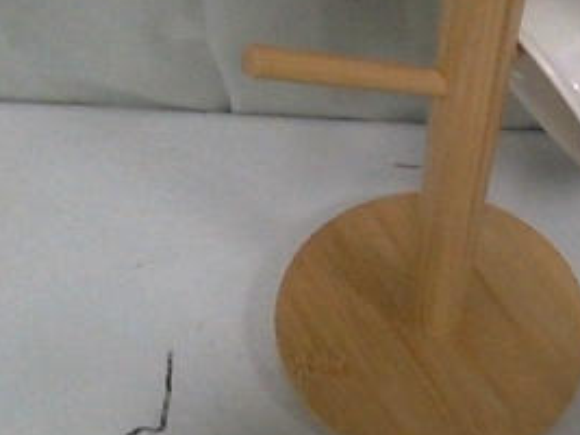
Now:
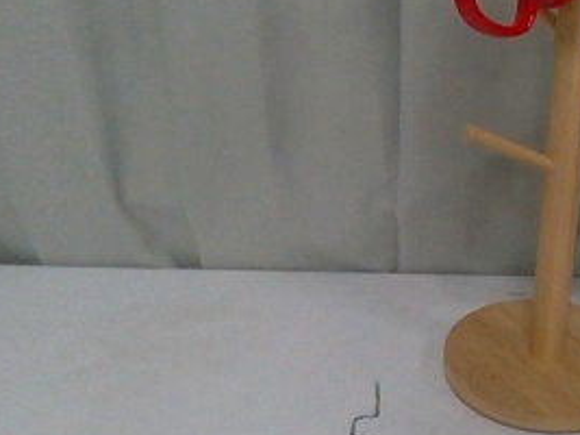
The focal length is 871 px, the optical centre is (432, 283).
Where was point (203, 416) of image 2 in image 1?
out of view
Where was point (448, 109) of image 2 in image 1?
out of view
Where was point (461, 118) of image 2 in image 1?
out of view
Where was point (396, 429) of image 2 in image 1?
out of view
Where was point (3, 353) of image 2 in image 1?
out of view
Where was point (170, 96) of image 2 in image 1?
out of view
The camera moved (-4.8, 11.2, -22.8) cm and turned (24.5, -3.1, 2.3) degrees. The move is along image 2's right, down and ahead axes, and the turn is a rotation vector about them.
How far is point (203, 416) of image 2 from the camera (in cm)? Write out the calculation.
In image 1: out of view, so can't triangulate
Estimated depth ≈ 50.5 cm
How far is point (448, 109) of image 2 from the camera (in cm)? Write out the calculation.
In image 1: out of view, so can't triangulate
Estimated depth ≈ 54.0 cm
